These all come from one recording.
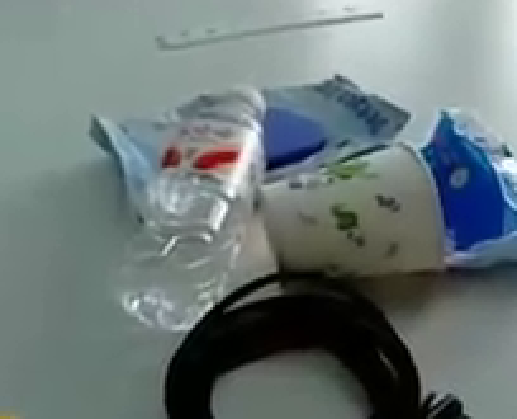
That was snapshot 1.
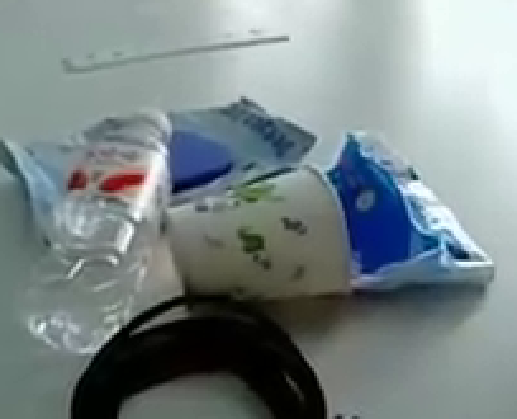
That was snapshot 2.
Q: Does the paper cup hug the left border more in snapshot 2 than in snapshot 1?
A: yes
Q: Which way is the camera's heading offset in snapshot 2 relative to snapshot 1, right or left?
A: right
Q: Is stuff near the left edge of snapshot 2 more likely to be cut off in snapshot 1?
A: no
